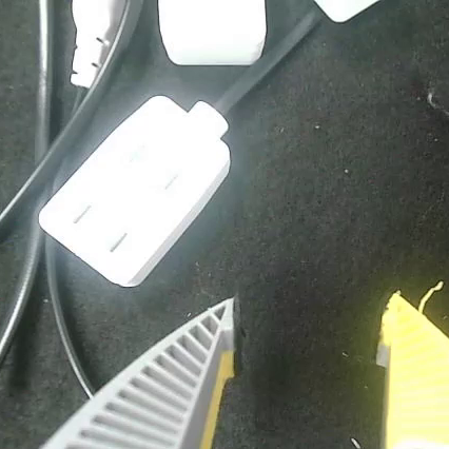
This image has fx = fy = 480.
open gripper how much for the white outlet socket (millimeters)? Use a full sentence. The white outlet socket is roughly 32 mm across.
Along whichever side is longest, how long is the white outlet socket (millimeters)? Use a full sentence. The length of the white outlet socket is about 57 mm.
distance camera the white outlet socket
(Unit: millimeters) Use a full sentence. The depth of the white outlet socket is 132 mm.
